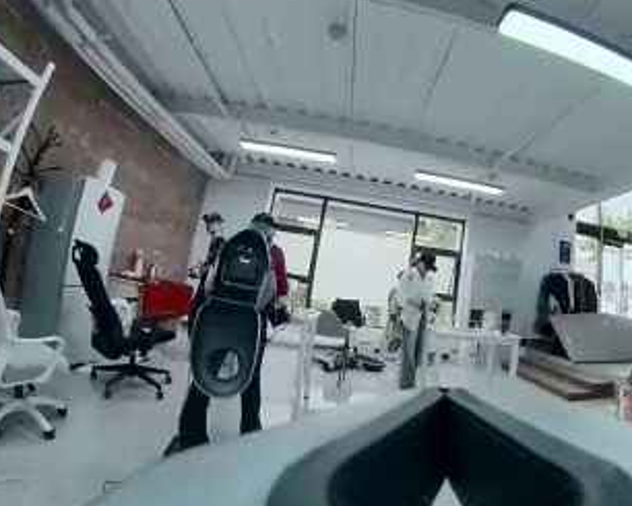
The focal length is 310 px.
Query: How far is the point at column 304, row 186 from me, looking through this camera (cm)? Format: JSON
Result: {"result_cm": 537.0}
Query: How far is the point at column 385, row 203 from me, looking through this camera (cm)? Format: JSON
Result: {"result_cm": 517.1}
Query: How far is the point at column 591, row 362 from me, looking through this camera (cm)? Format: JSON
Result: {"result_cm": 303.1}
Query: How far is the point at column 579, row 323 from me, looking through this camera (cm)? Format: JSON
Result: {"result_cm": 352.5}
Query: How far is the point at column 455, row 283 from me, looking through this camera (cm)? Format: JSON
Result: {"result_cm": 490.9}
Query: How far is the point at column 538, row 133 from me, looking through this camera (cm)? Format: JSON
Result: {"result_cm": 243.9}
